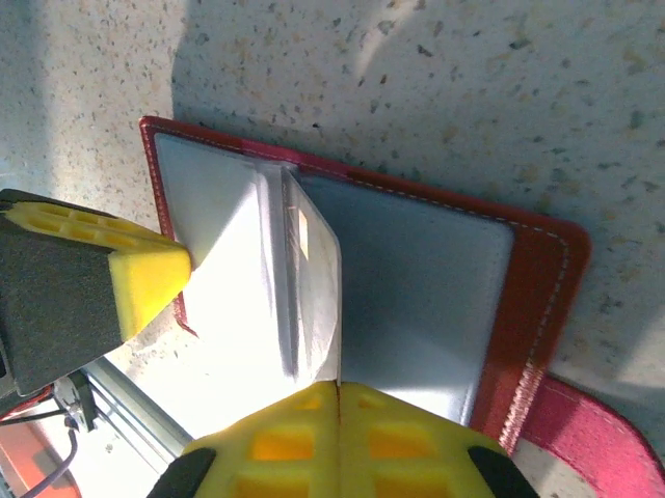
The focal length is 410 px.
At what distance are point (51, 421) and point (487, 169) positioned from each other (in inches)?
26.19

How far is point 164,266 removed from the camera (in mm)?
155

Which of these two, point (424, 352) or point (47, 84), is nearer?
point (424, 352)

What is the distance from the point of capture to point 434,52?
0.300 feet

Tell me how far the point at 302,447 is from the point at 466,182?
0.223 feet

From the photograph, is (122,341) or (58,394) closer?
(122,341)

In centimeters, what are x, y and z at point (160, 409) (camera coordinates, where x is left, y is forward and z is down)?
(12.1, 28.2, 10.9)

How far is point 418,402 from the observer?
122 mm

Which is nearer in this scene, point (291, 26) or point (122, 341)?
point (291, 26)

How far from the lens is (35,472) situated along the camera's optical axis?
619mm

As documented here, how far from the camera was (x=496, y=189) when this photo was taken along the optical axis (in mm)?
93

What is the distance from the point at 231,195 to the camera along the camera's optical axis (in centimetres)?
13.7

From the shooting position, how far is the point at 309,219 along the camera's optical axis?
4.55 inches

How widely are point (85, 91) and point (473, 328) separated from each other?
0.684ft

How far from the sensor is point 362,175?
10.9cm

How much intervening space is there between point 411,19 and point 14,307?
0.141 m

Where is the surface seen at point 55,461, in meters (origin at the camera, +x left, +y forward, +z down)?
(0.434, 0.627, 0.324)

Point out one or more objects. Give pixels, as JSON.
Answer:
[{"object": "thin clear pocket leaf", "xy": [317, 281]}]
